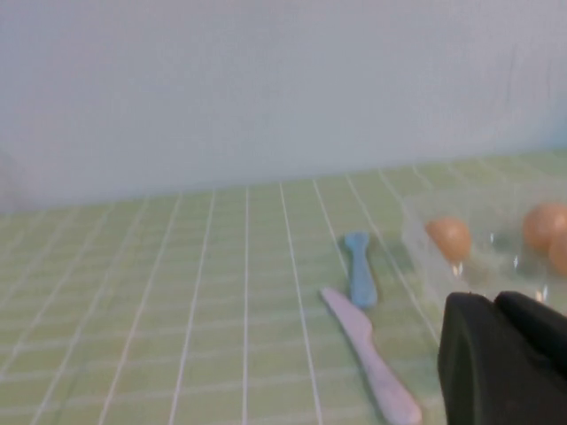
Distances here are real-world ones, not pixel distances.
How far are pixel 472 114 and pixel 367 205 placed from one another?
0.235 meters

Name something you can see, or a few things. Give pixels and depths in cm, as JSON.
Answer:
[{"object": "box", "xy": [443, 266], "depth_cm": 36.4}]

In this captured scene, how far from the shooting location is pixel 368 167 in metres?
0.743

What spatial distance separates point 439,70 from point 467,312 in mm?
653

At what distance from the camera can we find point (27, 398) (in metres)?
0.367

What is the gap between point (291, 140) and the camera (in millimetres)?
714

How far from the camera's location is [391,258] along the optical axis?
0.494 meters

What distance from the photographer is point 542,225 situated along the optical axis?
479 mm

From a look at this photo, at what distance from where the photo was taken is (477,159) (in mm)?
734

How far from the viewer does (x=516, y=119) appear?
743 millimetres

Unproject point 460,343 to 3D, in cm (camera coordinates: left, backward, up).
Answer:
(-3.2, -10.0, -2.3)

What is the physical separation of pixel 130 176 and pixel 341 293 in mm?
380

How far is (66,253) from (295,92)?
33.3 centimetres

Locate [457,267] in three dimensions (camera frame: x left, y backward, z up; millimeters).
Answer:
(-149, -469, -44)

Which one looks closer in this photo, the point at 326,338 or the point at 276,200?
the point at 326,338

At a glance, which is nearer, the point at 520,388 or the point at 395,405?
the point at 520,388

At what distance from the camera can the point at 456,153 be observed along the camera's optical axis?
0.754 metres
